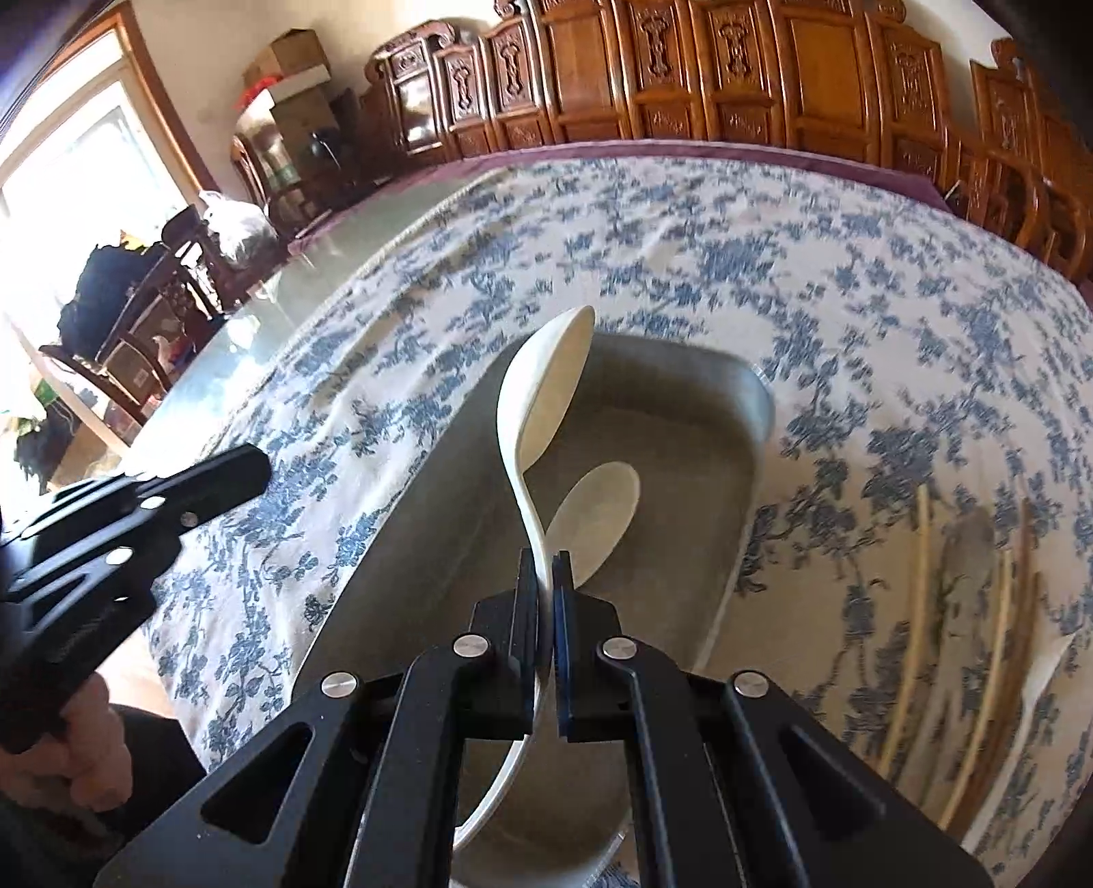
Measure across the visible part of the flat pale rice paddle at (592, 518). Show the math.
Physical size ≈ 2.9 cm
Edge pixels: (563, 498), (622, 538)
Size in the image = √((622 - 563)² + (538 - 498)²) = 71 px
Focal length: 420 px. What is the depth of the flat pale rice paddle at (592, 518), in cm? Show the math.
Distance from the camera = focal length × physical size / size in the image = 420 × 2.9 / 71 = 17.2 cm
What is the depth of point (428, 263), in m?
0.407
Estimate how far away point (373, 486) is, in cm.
23.8
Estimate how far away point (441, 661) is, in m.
0.073
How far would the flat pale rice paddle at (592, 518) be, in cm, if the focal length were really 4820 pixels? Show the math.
Distance from the camera = focal length × physical size / size in the image = 4820 × 2.9 / 71 = 196.9 cm
